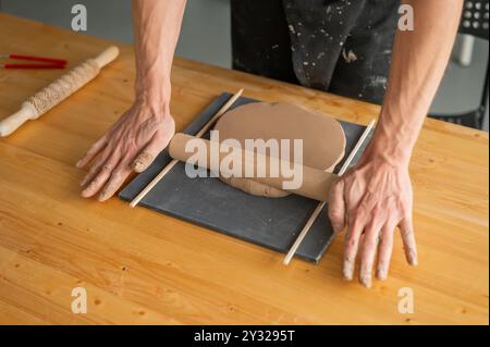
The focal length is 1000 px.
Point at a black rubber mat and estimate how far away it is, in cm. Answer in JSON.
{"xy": [236, 202], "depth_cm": 140.8}
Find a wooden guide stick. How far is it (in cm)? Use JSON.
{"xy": [323, 202], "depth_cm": 140.9}
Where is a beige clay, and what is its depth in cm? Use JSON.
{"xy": [280, 128], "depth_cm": 150.0}
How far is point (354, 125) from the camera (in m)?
1.545
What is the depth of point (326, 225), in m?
1.375
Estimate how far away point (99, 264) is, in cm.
132.7
